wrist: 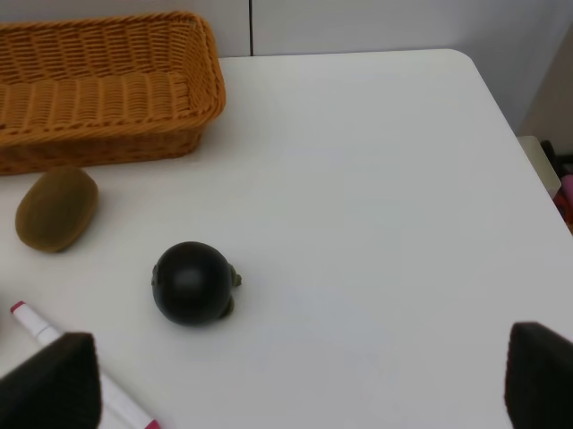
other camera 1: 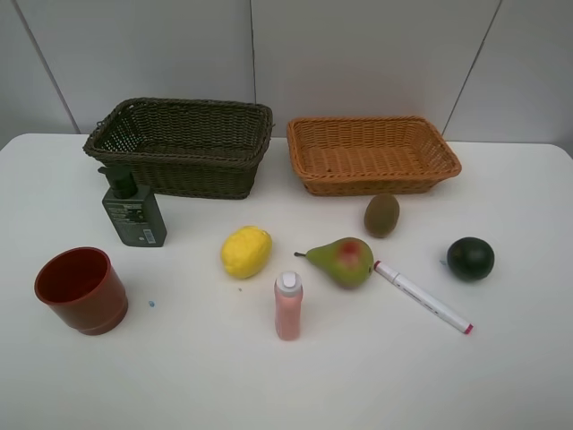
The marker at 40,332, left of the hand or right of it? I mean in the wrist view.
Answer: Left
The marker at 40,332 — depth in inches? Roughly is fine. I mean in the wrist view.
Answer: Approximately 16 in
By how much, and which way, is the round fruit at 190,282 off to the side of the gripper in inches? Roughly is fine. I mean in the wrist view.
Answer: 3 in to the left
